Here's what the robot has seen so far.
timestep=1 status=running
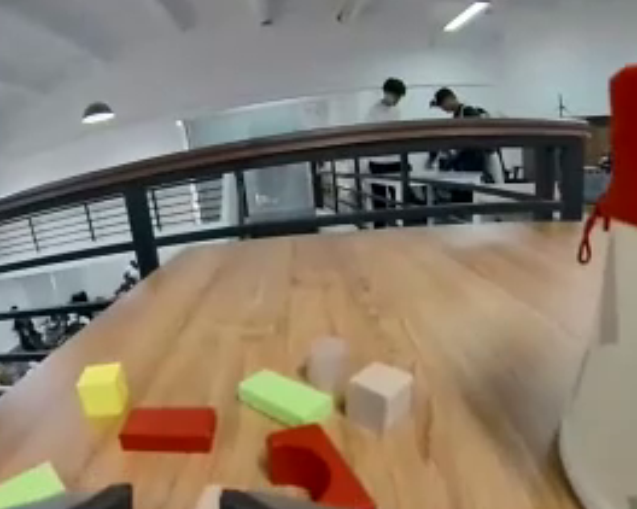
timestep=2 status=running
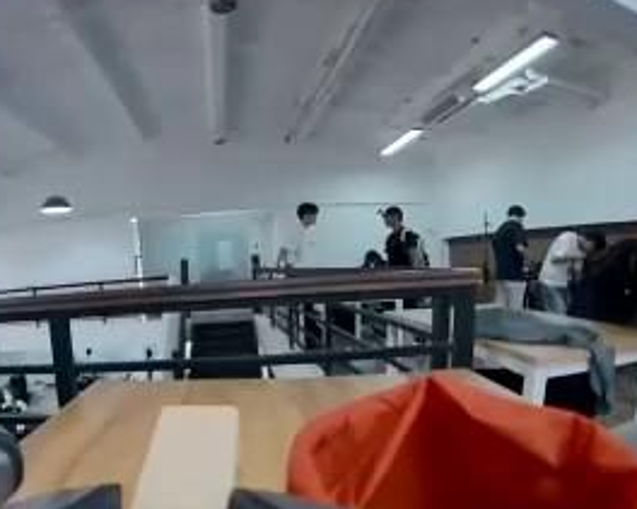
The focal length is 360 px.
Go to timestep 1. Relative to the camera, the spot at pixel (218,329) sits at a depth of 380 mm.
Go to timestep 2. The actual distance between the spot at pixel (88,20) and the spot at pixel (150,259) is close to 3652 mm.
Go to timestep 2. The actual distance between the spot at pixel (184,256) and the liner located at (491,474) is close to 5876 mm.
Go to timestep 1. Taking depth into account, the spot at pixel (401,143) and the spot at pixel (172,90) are 5573 mm apart.
